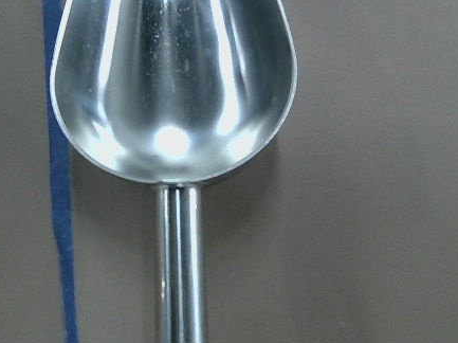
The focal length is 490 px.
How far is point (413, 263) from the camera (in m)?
0.217
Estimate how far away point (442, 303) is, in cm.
21.3
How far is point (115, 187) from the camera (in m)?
0.232
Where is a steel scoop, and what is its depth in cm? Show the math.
Location: (173, 66)
Opposite edges: (70, 141), (269, 141)
Span in the image = 269 - 70 = 199 px
True span: about 7.9 cm
Distance from the camera = focal length * true span / span in the image = 490 * 7.9 / 199 = 19.5 cm
